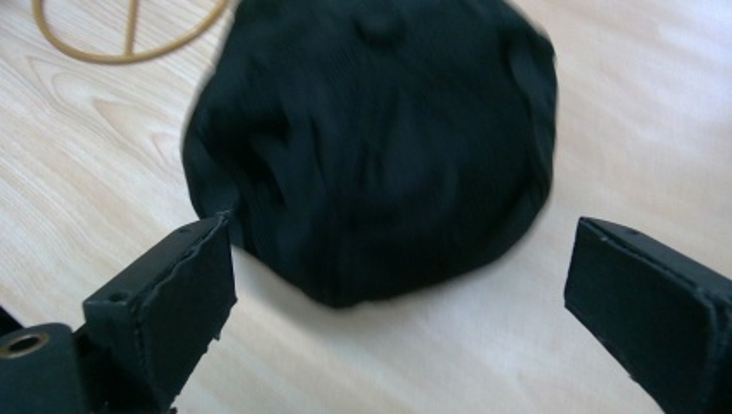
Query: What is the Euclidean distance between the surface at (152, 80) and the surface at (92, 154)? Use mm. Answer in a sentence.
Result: It comes to 68 mm.
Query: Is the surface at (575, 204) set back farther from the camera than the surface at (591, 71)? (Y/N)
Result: N
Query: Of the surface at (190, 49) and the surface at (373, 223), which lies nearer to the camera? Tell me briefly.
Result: Going with the surface at (373, 223).
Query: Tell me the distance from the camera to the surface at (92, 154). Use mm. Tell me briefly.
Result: 251 mm or so.
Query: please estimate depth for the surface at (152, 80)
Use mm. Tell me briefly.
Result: Close to 274 mm.
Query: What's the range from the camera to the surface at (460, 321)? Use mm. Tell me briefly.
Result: Approximately 212 mm.
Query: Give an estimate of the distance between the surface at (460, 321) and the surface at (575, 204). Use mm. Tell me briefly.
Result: Roughly 108 mm in a straight line.
